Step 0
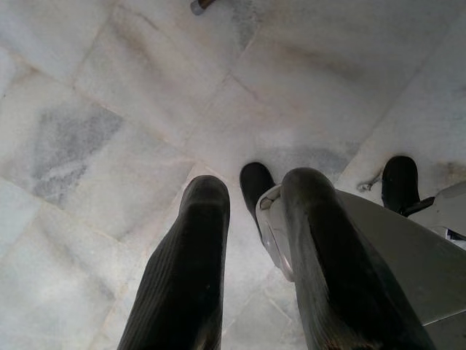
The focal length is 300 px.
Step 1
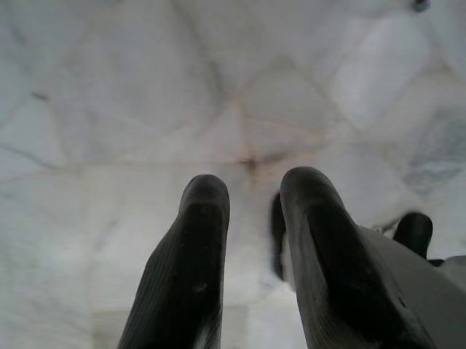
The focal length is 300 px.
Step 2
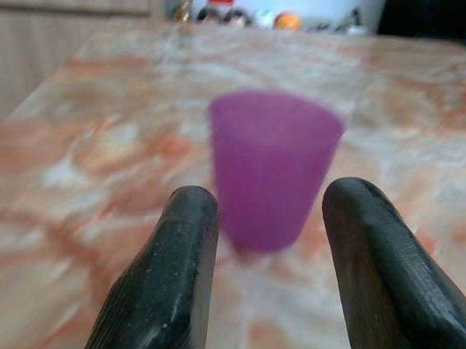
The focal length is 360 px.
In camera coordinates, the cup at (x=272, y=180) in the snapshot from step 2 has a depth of 7.2 inches.
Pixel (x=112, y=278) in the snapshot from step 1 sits 25.9 inches from the camera.
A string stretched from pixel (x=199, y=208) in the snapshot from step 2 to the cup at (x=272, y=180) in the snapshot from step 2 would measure 4.0 inches.
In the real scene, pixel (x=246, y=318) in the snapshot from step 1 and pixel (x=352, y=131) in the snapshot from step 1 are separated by 19.1 inches, point to point.
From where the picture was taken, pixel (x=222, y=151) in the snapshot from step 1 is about 25.7 inches away.
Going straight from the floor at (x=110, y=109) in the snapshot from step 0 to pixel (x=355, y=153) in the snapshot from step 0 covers 21.5 inches.
